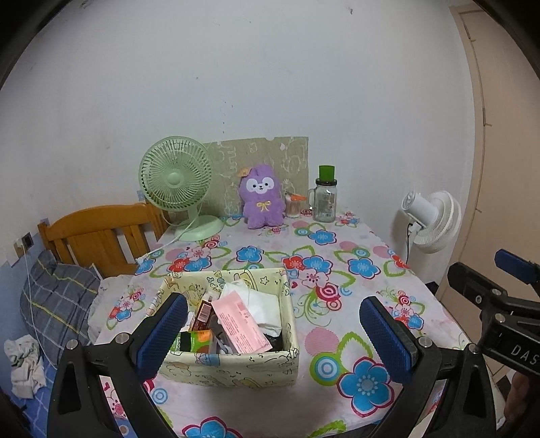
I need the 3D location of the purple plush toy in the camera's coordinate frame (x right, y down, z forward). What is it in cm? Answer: -3.2, -12.8, 65.3
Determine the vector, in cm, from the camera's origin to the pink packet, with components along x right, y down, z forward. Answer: -3.7, 11.1, 23.7
